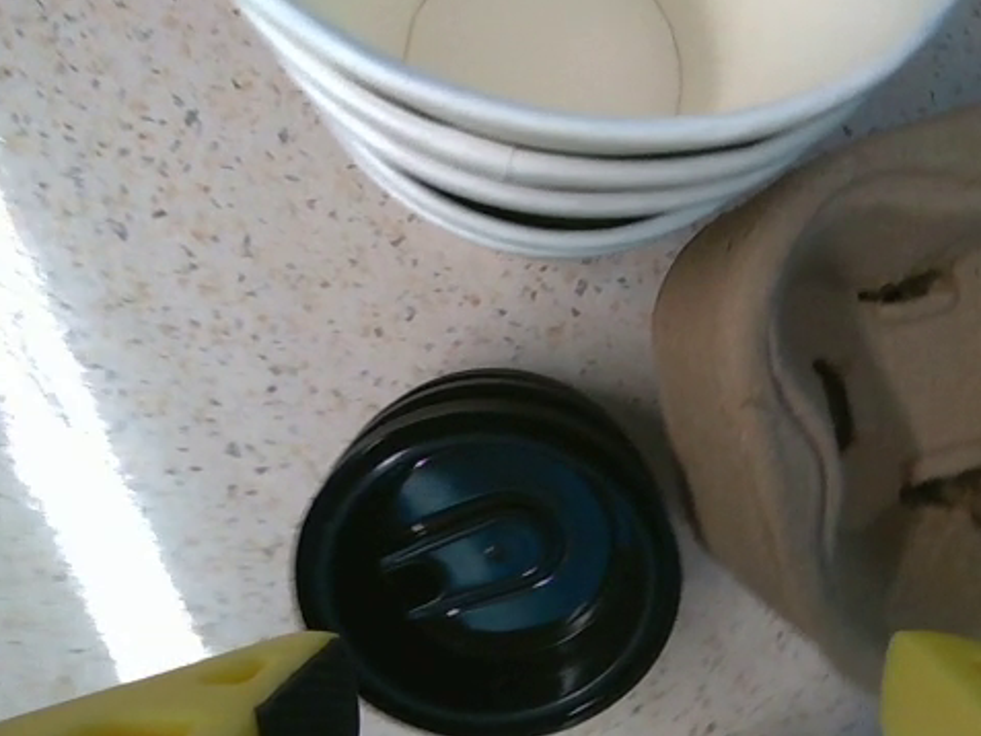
Q1. Find the distance between the black lid at column 486, row 552 and the camera. (in cm) No need to be exact. Return JSON.
A1. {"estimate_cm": 20}

Q2. How far is the black lid at column 486, row 552 laterally from where the fingertips are? (in cm) No need to be exact. Return JSON. Use signs: + is left.
A2. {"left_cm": 3}

